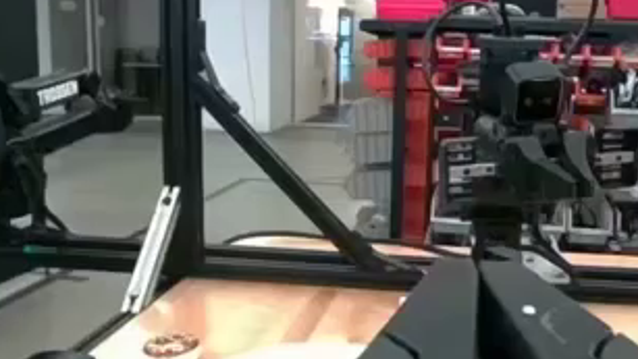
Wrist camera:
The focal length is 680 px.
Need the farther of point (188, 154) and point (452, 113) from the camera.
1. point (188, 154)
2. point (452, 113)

2

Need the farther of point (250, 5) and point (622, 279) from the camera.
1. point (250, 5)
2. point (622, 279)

1

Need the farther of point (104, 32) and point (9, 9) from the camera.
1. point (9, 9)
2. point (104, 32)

2

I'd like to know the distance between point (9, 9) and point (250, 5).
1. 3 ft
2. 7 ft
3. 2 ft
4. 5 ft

2

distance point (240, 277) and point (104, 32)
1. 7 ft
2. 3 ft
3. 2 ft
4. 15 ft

4

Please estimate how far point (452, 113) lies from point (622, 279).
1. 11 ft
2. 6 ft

2

